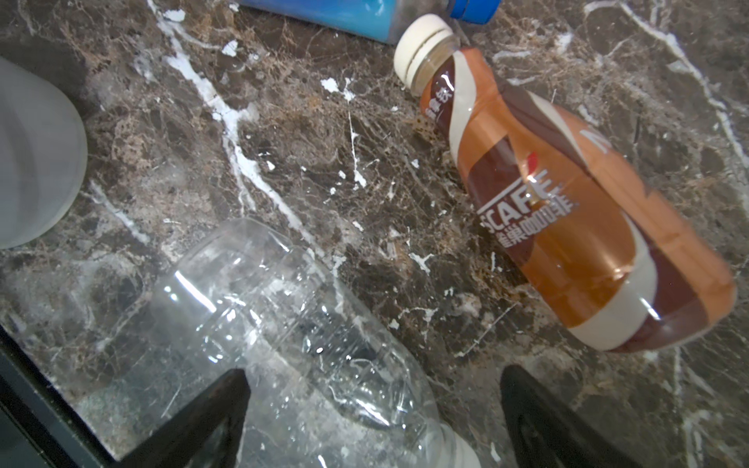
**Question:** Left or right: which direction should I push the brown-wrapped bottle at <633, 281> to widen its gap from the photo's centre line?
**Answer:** Right.

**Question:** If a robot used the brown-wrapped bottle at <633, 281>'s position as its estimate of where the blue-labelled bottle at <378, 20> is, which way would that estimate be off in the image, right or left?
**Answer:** Right.

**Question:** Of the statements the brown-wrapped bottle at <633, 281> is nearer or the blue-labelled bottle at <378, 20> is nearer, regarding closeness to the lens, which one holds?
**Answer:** The brown-wrapped bottle is nearer.

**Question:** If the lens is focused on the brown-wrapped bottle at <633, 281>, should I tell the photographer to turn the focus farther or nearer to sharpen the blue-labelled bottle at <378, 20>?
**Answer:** Farther.

